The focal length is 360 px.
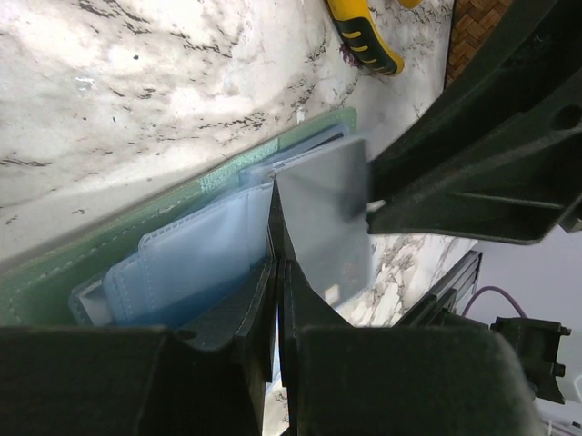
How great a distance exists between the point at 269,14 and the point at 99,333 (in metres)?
0.126

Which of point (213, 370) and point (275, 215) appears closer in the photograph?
point (213, 370)

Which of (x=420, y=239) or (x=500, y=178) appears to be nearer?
(x=500, y=178)

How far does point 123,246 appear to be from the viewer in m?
0.099

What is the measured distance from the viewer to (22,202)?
0.259 ft

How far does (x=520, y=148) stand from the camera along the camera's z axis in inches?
5.02

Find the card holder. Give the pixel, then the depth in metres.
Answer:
[195,241], 0.114 metres

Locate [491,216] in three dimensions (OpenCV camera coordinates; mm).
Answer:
(93, -3, 166)

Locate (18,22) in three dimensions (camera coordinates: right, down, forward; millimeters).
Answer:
(-56, -41, 72)

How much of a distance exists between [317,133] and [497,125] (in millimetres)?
75

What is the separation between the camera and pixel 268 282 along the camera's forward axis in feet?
0.385

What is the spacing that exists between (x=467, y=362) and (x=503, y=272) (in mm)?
782

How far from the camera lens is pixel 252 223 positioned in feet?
0.435

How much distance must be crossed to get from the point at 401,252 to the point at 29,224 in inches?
11.01

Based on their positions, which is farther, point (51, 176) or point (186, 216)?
point (186, 216)

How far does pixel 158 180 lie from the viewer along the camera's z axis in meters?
0.106

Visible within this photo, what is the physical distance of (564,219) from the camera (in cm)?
15.8

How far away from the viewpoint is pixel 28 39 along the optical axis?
2.91 inches
